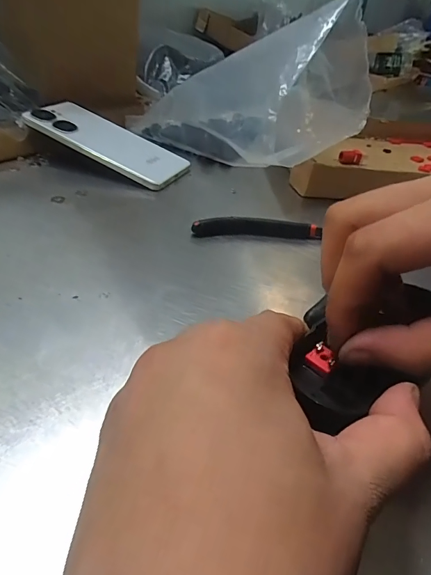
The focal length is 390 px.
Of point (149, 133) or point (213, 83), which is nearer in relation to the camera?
point (213, 83)

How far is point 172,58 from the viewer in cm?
60.2

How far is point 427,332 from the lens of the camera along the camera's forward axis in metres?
0.15

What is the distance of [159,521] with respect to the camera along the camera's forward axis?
8.8 centimetres

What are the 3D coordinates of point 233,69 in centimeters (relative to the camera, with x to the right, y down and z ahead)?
(1.9, -22.9, 41.4)

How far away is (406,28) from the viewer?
1098mm

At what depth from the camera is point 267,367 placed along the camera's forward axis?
114 millimetres

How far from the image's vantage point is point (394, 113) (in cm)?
104.0

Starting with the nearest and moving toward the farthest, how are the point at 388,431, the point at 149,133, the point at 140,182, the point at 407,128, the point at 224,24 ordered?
the point at 388,431 < the point at 140,182 < the point at 149,133 < the point at 407,128 < the point at 224,24

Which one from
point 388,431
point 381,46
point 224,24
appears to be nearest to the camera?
point 388,431

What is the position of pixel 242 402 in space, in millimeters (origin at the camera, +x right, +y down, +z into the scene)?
(7, 30, 101)

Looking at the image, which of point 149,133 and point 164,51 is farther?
point 164,51

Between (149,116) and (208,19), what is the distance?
1.464 ft

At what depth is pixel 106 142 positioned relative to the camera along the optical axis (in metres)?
0.41

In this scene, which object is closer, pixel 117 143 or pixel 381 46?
pixel 117 143

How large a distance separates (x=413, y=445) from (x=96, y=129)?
0.41 metres

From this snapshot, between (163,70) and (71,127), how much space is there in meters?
0.27

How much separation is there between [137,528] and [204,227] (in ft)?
0.82

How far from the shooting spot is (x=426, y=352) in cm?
15.4

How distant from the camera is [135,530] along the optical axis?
8.9 centimetres

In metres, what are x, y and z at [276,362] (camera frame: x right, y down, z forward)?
(0.019, 0.023, 0.121)

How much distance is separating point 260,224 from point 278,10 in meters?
0.39
